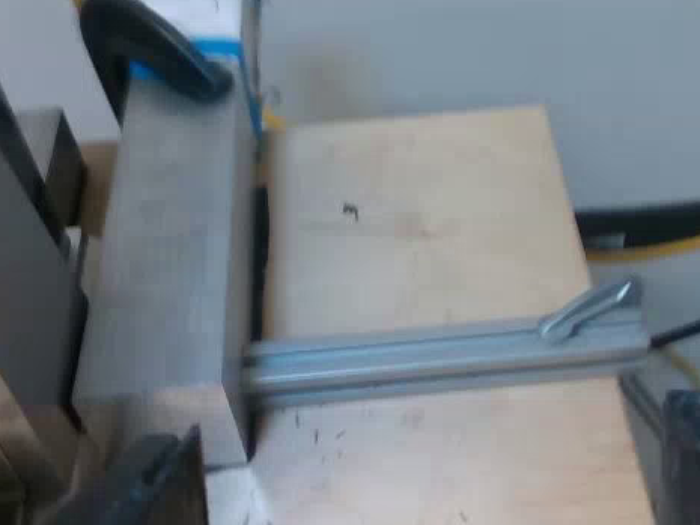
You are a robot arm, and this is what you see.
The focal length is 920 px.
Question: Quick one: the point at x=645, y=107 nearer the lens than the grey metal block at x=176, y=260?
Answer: no

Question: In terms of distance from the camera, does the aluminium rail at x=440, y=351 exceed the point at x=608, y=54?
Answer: no

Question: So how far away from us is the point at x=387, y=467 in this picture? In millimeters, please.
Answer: 526 mm

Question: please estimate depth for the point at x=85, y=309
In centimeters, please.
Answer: 53.6 cm

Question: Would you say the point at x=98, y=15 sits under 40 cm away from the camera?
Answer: no

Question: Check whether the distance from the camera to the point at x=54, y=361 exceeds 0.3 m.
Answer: yes

